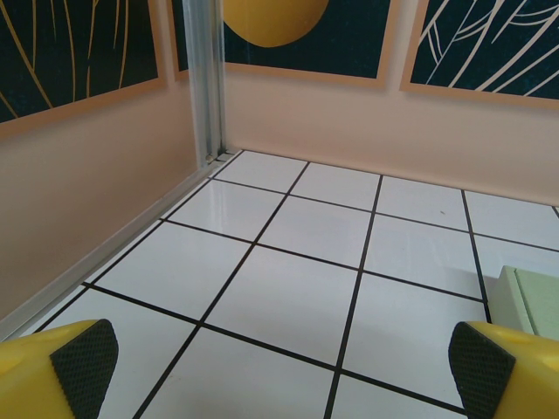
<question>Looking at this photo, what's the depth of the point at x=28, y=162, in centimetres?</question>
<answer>28.3 centimetres</answer>
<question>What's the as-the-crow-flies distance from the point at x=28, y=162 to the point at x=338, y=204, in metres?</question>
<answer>0.296 metres</answer>
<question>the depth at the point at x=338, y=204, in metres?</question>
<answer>0.390 metres</answer>
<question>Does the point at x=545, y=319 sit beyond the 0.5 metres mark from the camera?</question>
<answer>No</answer>
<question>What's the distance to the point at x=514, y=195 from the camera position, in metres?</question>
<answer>0.449 metres</answer>
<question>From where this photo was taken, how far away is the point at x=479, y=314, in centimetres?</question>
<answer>26.2 centimetres</answer>
